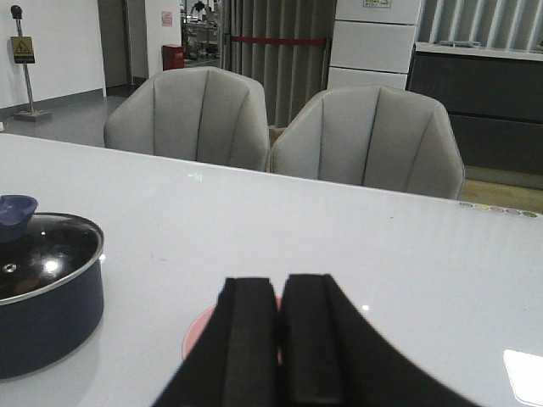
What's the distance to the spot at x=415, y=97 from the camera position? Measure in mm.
~1128 mm
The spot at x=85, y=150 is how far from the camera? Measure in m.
~0.992 m
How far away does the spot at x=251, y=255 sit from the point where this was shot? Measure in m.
~0.606 m
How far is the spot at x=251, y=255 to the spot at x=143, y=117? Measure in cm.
~77.7 cm
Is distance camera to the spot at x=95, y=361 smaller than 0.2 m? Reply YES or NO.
NO
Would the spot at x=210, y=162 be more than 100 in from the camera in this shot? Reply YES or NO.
NO
